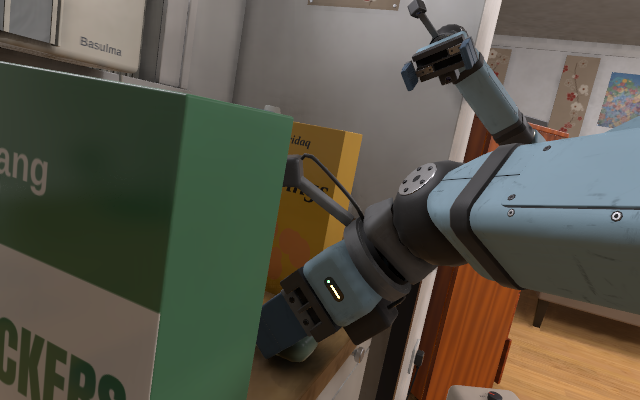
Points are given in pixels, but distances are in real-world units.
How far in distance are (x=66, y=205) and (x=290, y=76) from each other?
3.380 ft

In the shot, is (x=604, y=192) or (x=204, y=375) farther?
(x=604, y=192)

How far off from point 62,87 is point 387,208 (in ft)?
0.732

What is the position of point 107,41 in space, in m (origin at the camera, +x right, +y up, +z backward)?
(-0.333, 0.248, -0.650)

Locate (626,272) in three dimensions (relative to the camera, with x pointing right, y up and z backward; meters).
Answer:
(0.121, -0.029, -0.163)

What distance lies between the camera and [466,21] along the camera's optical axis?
922 millimetres

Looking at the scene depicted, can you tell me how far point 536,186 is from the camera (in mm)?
196

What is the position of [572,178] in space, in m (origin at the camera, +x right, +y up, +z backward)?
(0.111, 0.009, -0.183)

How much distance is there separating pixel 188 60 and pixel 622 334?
3.115 meters

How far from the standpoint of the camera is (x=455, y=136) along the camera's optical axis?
0.977m

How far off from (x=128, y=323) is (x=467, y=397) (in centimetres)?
117.7

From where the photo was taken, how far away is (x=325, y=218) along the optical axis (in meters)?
0.451

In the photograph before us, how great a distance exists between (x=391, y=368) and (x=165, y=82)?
2.738ft

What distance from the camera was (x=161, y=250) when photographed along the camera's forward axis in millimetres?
112

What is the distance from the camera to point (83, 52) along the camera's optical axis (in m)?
0.618

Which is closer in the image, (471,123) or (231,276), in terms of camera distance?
(231,276)

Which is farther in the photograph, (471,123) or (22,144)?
(471,123)

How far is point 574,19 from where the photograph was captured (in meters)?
3.752

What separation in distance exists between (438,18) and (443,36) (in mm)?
190

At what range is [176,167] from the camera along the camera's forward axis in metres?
0.108

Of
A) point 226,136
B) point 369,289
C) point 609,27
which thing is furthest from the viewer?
point 609,27

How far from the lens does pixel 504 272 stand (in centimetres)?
23.3

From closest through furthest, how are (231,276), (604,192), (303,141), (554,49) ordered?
(231,276) < (604,192) < (303,141) < (554,49)
